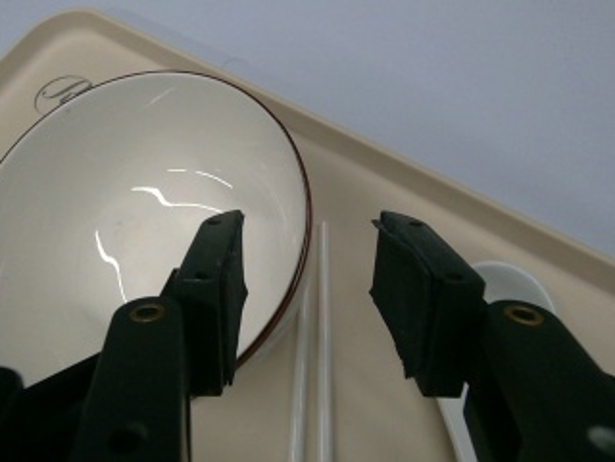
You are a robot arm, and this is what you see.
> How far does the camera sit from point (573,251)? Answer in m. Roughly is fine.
0.16 meters
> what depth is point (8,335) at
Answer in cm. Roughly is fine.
13 centimeters
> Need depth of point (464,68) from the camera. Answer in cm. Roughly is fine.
21 centimeters
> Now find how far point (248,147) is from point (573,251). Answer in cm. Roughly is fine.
13 centimeters
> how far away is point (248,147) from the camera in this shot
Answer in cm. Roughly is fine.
15 centimeters
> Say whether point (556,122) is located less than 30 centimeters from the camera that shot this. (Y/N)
Y
